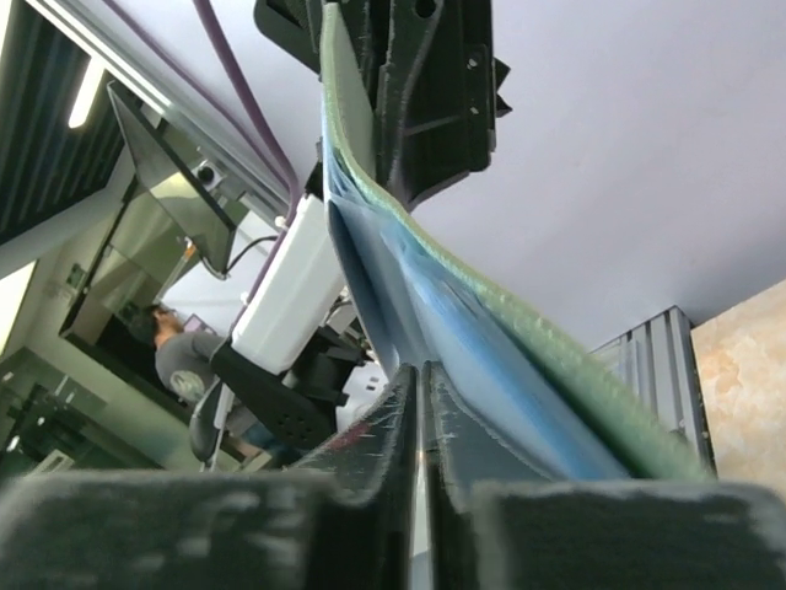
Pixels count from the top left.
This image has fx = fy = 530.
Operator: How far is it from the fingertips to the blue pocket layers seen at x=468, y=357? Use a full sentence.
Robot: The straight-line distance between the gripper tips and the blue pocket layers seen at x=468, y=357 is 1.3 inches.
